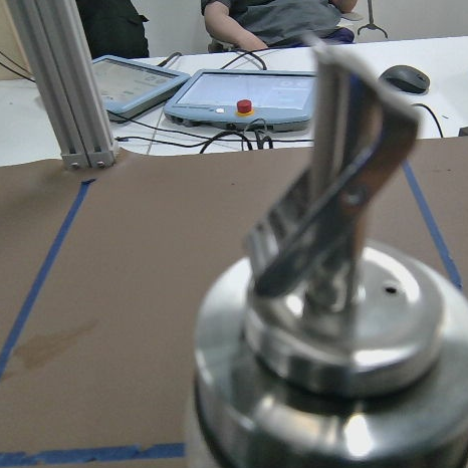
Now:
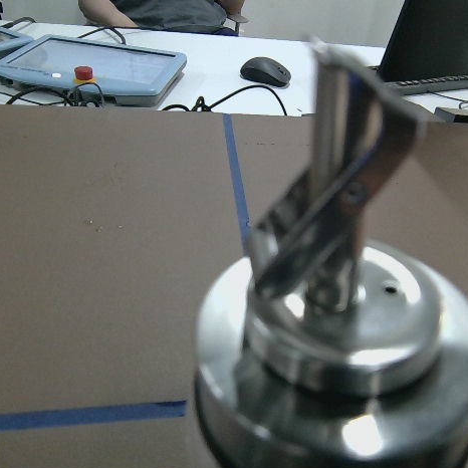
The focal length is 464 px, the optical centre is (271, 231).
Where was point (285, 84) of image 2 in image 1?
[424, 91]
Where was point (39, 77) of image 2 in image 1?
[206, 114]
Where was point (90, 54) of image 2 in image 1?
[241, 84]
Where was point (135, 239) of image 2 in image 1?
hidden
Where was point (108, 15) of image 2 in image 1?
[234, 34]
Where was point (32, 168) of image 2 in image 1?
[247, 213]
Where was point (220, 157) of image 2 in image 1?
[401, 188]
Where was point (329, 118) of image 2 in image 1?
moved
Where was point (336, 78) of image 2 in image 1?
moved
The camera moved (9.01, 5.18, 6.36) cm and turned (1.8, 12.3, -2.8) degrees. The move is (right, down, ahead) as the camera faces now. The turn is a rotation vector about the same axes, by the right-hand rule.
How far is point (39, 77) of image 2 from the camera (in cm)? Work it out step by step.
In image 1: (206, 114)
Lens distortion: small
With the camera's turn undone = (206, 114) rotated by (-1.8, -12.3, 2.8) degrees = (106, 118)
Shift in x = 106 − 39 = 67 px
Pixels from centre = 106 − 271 = -165 px
Depth = (focal length × move right − pixels from centre × move ahead) ÷ shift = (464 × 9.01 − (-165) × 6.36) ÷ 67 = (4180.64 − (-1049.4)) ÷ 67 = 5230.04 ÷ 67 = 78.1 cm
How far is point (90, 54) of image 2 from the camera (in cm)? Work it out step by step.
In image 1: (241, 84)
Lens distortion: small
With the camera's turn undone = (241, 84) rotated by (-1.8, -12.3, 2.8) degrees = (146, 91)
Shift in x = 146 − 90 = 56 px
Pixels from centre = 146 − 271 = -125 px
Depth = (focal length × move right − pixels from centre × move ahead) ÷ shift = (464 × 9.01 − (-125) × 6.36) ÷ 56 = (4180.64 − (-795)) ÷ 56 = 4975.64 ÷ 56 = 88.9 cm
